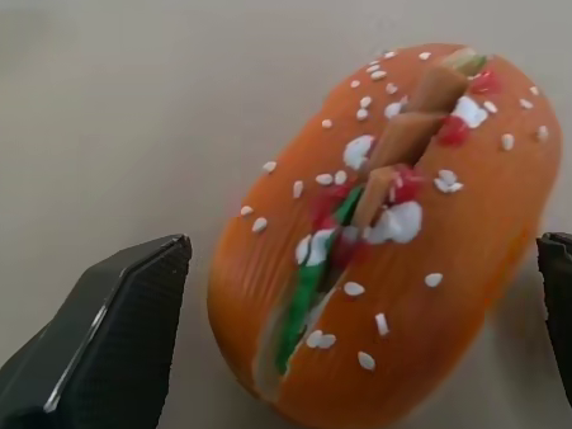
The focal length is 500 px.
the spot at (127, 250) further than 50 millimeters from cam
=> yes
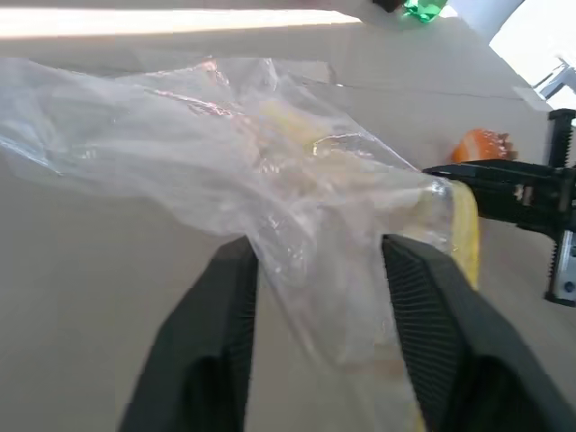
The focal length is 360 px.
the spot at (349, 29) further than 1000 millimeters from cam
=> no
